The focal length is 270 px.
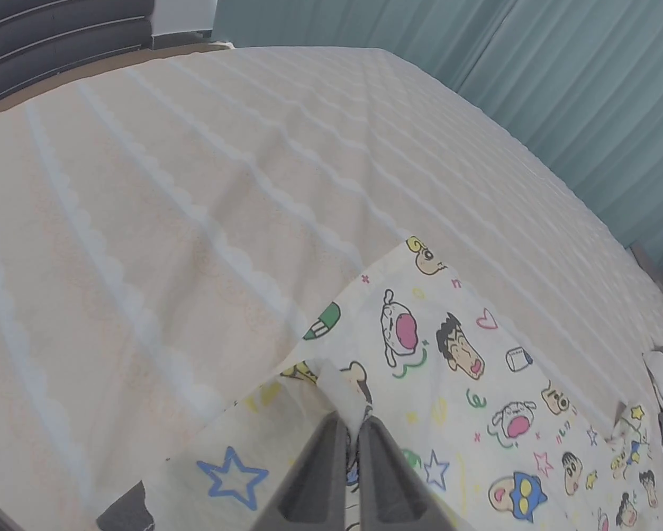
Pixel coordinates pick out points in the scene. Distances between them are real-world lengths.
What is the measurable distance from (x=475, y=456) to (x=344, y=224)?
0.222 m

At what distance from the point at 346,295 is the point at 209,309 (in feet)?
0.310

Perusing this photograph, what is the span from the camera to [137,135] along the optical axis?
0.769 ft

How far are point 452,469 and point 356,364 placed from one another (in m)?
0.103

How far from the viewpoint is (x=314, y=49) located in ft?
2.019

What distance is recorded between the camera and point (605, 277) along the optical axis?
48.6 cm

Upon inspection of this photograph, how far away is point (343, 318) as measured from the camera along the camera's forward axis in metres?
0.189

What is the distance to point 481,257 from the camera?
0.307 m

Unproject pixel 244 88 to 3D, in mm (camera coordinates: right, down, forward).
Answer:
(-131, -259, 356)

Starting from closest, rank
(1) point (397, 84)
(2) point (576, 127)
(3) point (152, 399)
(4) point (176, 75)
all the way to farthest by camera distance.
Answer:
(3) point (152, 399) → (4) point (176, 75) → (1) point (397, 84) → (2) point (576, 127)

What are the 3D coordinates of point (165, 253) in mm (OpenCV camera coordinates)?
(-116, -9, 177)

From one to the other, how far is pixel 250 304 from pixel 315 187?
0.143m

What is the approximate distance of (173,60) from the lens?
36.1 centimetres

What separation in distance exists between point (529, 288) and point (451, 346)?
0.650 feet

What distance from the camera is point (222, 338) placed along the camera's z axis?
159 mm

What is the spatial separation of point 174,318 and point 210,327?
23mm

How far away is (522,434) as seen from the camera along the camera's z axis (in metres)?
0.182

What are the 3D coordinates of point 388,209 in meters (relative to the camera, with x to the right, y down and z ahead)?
(0.061, -0.061, 0.291)

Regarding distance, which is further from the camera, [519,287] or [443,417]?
[519,287]

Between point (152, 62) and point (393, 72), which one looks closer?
point (152, 62)

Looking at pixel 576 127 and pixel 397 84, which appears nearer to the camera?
pixel 397 84

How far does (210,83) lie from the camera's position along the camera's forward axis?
340mm

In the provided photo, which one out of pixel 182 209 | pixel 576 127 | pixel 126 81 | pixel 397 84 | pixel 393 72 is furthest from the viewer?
pixel 576 127
